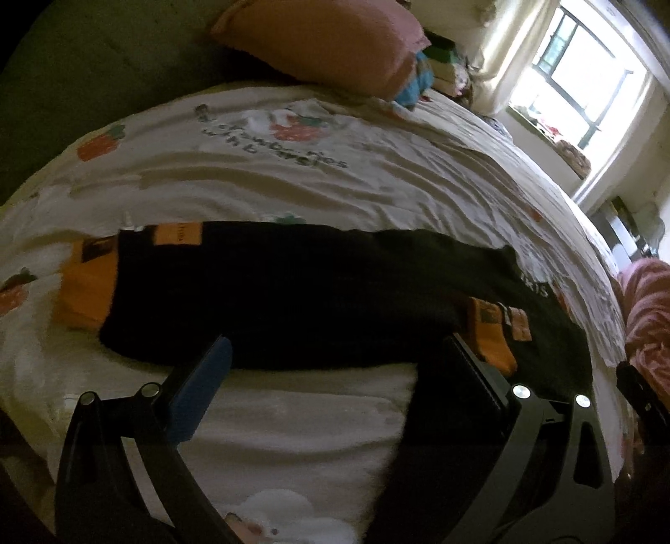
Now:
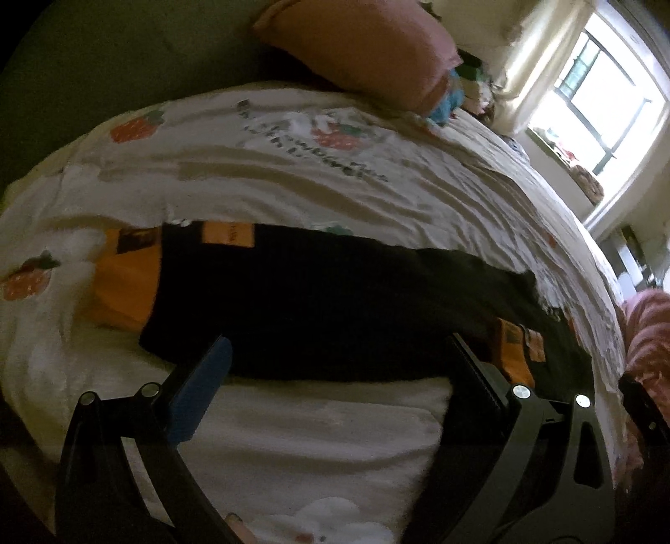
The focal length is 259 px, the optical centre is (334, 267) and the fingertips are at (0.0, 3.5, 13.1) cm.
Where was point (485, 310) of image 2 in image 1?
[455, 290]
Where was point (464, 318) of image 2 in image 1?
[429, 299]
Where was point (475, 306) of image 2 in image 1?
[442, 286]
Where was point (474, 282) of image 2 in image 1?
[441, 261]
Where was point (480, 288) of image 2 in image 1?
[449, 267]
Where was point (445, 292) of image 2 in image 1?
[405, 273]
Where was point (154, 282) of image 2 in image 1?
[111, 286]
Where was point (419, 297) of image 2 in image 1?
[374, 280]
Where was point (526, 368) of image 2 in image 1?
[507, 349]
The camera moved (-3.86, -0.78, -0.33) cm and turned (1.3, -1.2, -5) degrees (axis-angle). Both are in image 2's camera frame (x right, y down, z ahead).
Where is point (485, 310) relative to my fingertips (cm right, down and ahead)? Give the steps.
In image 1: (455, 290)
Lens distortion: too large to triangulate
Estimated depth ~ 25.0 cm
Right of the camera ~ 16.8 cm
Down from the camera ~ 4.9 cm
From the fingertips = (right, down, depth) - fingertips = (16.8, 4.9, 25.0) - (0.0, 3.5, 13.1) = (16.8, 1.4, 11.9) cm
If I closed now, would that point be between the fingertips? no
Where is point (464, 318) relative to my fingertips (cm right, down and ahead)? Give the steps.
In image 1: (429, 299)
Lens distortion: too large to triangulate
Estimated depth ~ 22.4 cm
Right of the camera ~ 12.6 cm
Down from the camera ~ 5.0 cm
From the fingertips = (right, down, depth) - fingertips = (12.6, 5.0, 22.4) - (0.0, 3.5, 13.1) = (12.6, 1.5, 9.3) cm
If I closed now, would that point be between the fingertips? no
